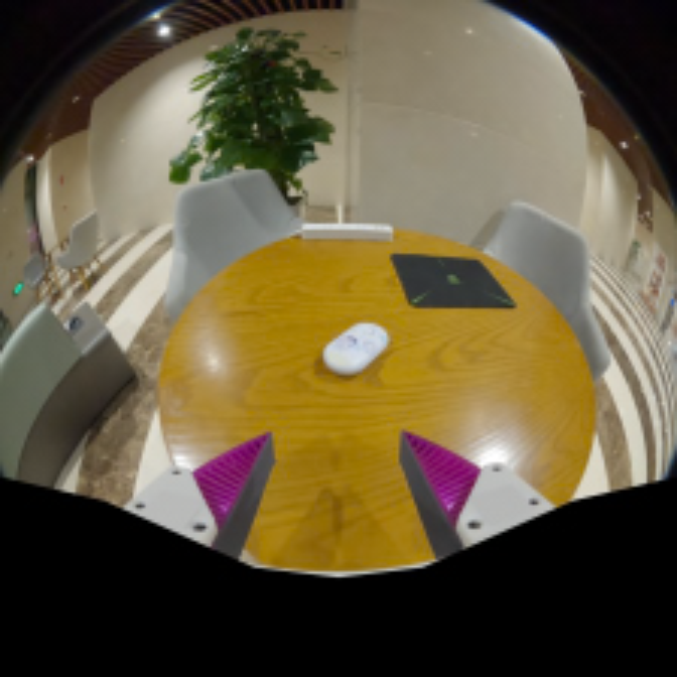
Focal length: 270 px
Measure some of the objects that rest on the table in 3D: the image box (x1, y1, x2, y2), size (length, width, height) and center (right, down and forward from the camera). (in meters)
- white computer mouse: [323, 323, 390, 375], [0.096, 0.053, 0.023], [0.026, 0.017, 0.360] m

